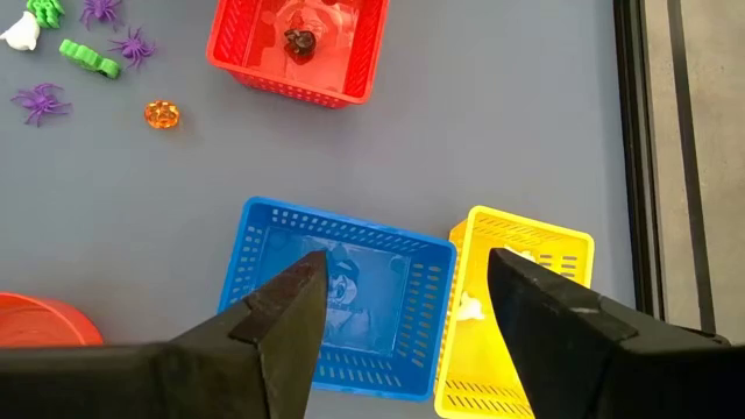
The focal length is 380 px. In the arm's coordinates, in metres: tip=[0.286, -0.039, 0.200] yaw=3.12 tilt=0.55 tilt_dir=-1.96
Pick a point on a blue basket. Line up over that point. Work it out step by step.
Blue basket: at (338, 296)
Going straight down, the gripper lands at: (329, 268)
Offset right in the image ≈ 0.007 m
Offset up in the image ≈ -0.023 m
Image right, in the arm's axes = (cos(yaw), sin(yaw)) = (cos(3.12), sin(3.12)) = (-1.000, 0.022)
Image up, in the arm's axes = (-sin(yaw), cos(yaw)) = (-0.022, -1.000)
Move = offset right × image right + offset up × image up = 0.007 × (-1.000, 0.022) + (-0.023) × (-0.022, -1.000) = (-0.006, 0.023) m
Goal = tip + move = (0.286, -0.039) + (-0.006, 0.023) = (0.280, -0.016) m
Length of the move = √((-0.006)² + 0.023²) = 0.024 m
Lined up before the move (within 0.02 m)? 0.024 ≥ 0.02, so no
